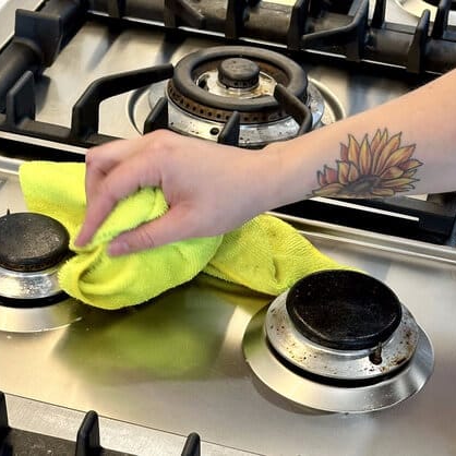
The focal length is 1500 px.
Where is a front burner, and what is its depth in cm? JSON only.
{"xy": [339, 345], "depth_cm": 85.6}
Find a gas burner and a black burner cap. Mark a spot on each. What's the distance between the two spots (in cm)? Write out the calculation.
Gas burner: pixel (235, 92), depth ≈ 104.7 cm
Black burner cap: pixel (344, 310), depth ≈ 86.8 cm
Difference in the image plane ≈ 15.3 cm
Depth difference = 104.7 - 86.8 = 17.9 cm
Straight-line distance = sqrt(difference in the image plane^2 + depth difference^2) = sqrt(15.3^2 + 17.9^2) = 23.5 cm
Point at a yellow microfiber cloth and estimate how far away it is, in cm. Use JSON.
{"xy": [163, 264], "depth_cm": 89.9}
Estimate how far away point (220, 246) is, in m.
0.92
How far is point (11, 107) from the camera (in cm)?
101.8
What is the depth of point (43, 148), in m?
1.03
